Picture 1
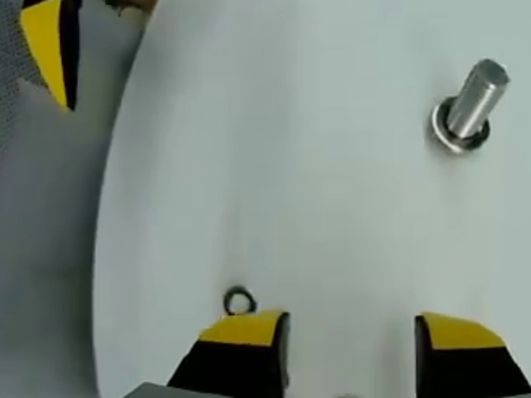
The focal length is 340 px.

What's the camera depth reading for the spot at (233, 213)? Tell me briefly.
About 20 cm.
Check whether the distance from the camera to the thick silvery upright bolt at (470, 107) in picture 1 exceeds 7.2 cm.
Yes
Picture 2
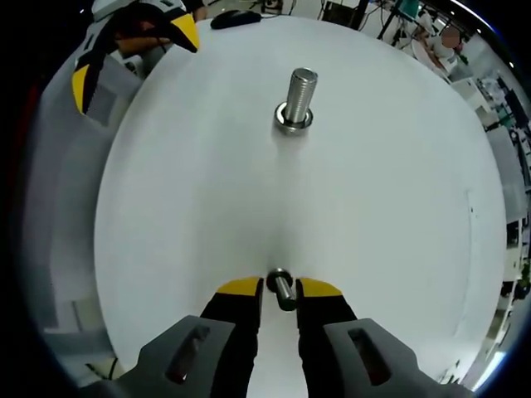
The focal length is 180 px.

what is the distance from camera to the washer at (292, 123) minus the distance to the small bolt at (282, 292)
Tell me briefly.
3 cm behind.
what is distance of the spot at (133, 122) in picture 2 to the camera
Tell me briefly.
It's about 16 cm away.
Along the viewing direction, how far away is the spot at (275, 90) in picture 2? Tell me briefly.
Its depth is about 17 cm.
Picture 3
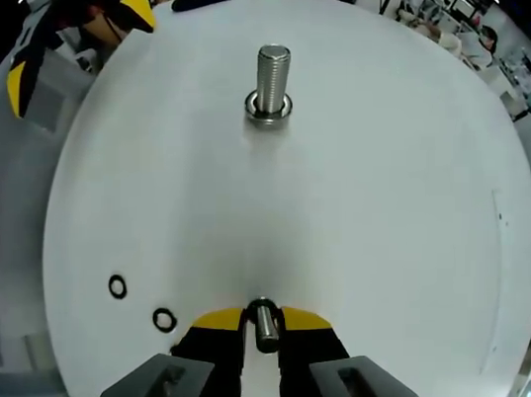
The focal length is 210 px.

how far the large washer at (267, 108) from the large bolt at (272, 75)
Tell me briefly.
Somewhere around 3 cm.
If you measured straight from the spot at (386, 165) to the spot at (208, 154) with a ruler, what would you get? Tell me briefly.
The distance is about 15 cm.
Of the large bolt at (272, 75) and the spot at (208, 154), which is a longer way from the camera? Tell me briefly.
I think the spot at (208, 154).
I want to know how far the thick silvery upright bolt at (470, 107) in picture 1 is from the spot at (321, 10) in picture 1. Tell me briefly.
About 15 cm, straight-line.
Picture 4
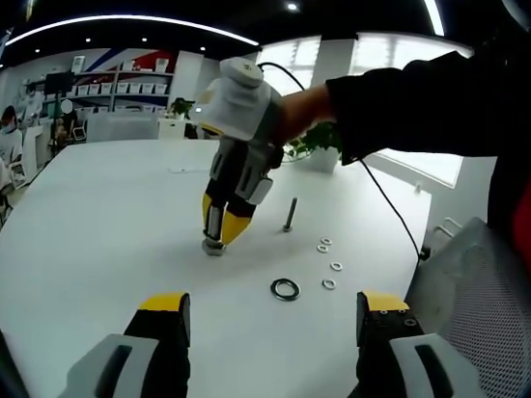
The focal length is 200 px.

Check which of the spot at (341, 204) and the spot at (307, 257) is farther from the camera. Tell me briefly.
The spot at (341, 204) is more distant.
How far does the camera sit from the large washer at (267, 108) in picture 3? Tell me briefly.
The depth is 14 cm.
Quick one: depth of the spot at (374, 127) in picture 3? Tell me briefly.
Its depth is about 17 cm.
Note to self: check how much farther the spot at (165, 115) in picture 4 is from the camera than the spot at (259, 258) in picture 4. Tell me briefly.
Roughly 262 cm farther from the camera.
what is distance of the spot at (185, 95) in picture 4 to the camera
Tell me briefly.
Roughly 436 cm from the viewpoint.
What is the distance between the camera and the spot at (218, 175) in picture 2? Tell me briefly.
Looks like 15 cm.
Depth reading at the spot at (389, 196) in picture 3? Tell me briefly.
Roughly 15 cm from the viewpoint.
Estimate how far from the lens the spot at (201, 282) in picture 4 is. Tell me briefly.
I'd estimate 21 cm.
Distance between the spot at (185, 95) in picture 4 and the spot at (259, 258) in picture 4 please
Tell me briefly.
~528 cm
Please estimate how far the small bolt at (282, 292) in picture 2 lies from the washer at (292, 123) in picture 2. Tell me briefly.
approx 14 cm
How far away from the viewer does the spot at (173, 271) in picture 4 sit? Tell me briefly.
Its depth is about 21 cm.
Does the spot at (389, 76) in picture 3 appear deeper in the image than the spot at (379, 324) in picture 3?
Yes
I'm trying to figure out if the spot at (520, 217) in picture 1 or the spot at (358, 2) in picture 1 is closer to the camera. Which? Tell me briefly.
The spot at (520, 217) in picture 1, it seems.
